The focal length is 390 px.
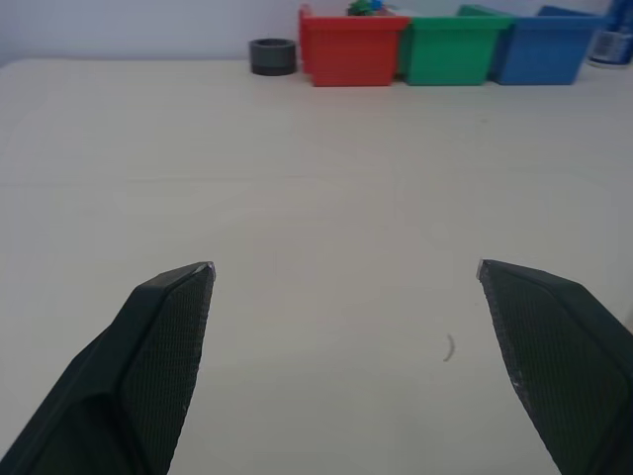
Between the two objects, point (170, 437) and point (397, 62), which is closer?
point (170, 437)

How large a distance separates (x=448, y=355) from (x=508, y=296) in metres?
0.088

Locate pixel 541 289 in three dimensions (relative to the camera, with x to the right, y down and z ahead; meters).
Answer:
(0.045, 0.010, 0.078)

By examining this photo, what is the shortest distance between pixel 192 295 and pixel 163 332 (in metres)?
0.016

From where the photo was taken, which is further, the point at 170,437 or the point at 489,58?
the point at 489,58

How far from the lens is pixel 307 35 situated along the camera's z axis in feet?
1.757

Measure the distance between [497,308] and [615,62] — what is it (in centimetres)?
85.7

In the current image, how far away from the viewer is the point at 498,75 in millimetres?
602

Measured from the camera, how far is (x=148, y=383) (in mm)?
68

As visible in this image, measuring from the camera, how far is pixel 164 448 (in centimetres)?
7.2

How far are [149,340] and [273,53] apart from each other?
1.988 ft

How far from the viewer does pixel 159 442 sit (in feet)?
0.230

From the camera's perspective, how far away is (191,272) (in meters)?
0.091

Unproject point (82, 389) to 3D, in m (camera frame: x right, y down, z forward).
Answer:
(-0.035, 0.023, 0.058)

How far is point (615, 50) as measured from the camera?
69.7cm

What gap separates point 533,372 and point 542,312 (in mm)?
13

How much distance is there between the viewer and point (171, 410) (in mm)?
75

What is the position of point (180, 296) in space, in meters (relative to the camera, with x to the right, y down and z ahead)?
(-0.028, 0.012, 0.080)

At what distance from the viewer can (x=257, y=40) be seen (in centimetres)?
65.1
